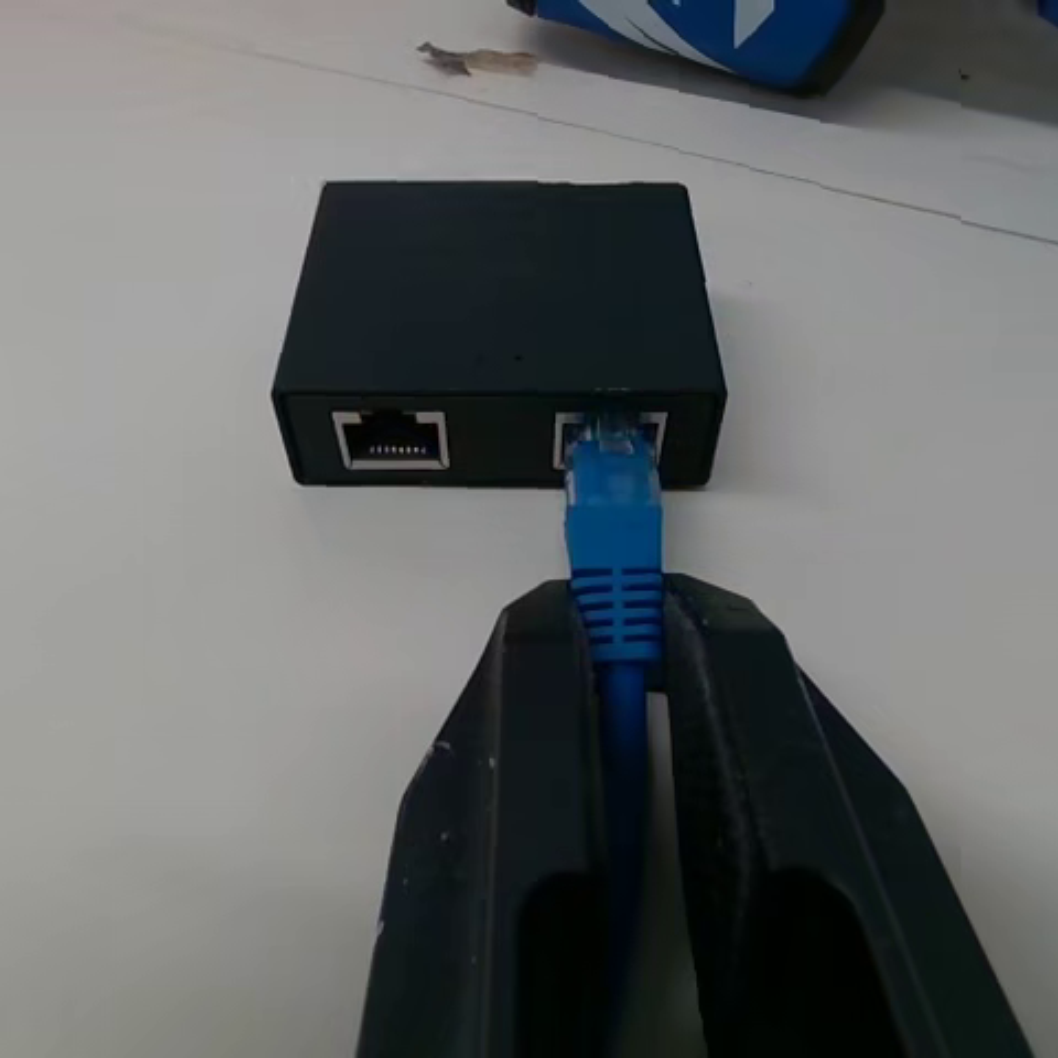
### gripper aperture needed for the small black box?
54 mm

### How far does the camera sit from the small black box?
111 mm

